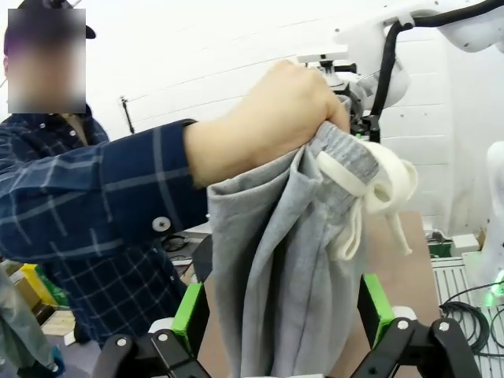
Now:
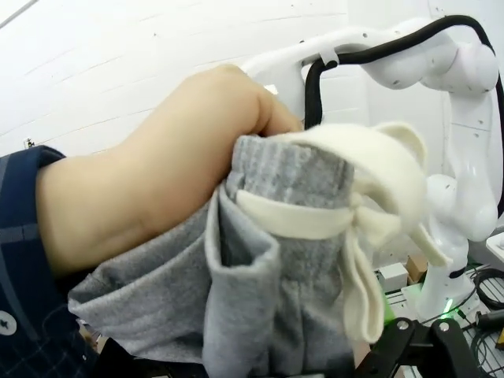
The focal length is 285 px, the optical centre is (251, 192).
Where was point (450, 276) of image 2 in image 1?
[502, 245]
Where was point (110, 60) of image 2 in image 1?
[199, 22]
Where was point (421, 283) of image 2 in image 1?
[481, 251]
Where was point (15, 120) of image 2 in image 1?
[108, 79]
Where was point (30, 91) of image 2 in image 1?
[121, 53]
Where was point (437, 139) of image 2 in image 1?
out of view
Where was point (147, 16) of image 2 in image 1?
out of view
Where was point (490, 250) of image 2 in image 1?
out of view
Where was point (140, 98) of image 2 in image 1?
[231, 57]
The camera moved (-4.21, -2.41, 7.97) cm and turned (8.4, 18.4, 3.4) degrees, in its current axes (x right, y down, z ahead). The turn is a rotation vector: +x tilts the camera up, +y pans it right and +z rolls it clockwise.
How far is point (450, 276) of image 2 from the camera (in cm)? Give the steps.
In image 1: (502, 245)
Lens distortion: too large to triangulate
Estimated depth: about 56.4 cm
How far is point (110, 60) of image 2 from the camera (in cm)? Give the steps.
In image 1: (199, 22)
Lens distortion: too large to triangulate
Estimated depth: about 145.1 cm
